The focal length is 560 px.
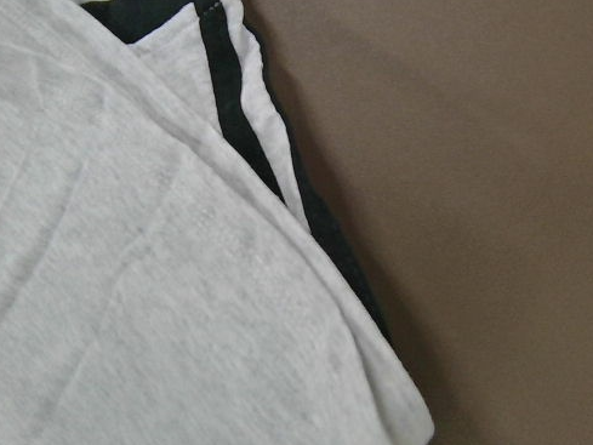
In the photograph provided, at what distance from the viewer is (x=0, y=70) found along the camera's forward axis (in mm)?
229

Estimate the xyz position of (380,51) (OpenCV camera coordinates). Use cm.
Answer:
(2.9, -5.9, 19.0)

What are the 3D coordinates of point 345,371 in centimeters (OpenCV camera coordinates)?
(1.6, 4.8, 18.2)

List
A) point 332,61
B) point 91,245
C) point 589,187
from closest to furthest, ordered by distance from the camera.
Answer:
point 589,187, point 332,61, point 91,245

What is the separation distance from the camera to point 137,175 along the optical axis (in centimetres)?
21.3

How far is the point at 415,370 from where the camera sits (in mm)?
192

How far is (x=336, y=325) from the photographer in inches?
7.31

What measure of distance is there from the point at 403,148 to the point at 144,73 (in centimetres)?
10.1

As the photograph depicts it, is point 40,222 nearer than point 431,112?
No

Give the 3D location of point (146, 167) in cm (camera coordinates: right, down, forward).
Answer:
(-5.6, -2.1, 21.2)

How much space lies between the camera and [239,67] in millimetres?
203

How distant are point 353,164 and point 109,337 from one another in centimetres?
11.5

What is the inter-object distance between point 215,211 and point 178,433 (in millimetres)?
83

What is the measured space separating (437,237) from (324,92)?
0.06m

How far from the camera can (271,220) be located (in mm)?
200

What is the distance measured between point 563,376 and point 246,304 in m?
0.11

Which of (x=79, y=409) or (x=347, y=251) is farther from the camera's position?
(x=79, y=409)

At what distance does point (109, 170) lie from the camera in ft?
0.71

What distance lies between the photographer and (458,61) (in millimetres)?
183

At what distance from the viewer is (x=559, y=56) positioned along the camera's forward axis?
175mm

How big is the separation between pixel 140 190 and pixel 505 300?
13.6cm

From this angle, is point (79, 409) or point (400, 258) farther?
point (79, 409)

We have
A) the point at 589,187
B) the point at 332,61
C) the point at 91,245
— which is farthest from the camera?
the point at 91,245
